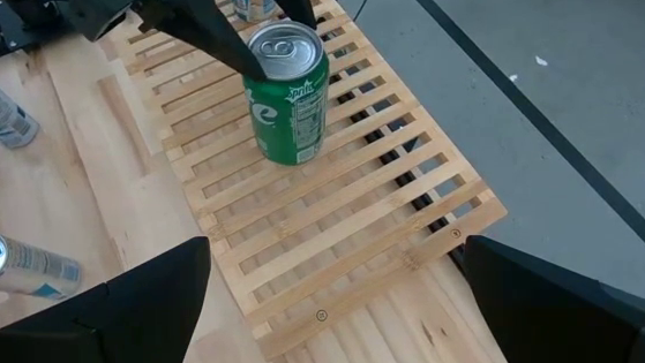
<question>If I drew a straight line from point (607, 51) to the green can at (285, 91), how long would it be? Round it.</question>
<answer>about 81 inches</answer>
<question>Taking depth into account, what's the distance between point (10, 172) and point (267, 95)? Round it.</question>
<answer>about 20 inches</answer>
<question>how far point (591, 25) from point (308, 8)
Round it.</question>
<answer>about 82 inches</answer>
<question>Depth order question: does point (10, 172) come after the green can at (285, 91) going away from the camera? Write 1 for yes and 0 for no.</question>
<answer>1</answer>
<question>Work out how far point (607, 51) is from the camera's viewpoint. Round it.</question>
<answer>about 69 inches</answer>
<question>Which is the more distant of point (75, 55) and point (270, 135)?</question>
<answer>point (75, 55)</answer>
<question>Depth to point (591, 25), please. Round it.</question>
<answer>about 71 inches</answer>
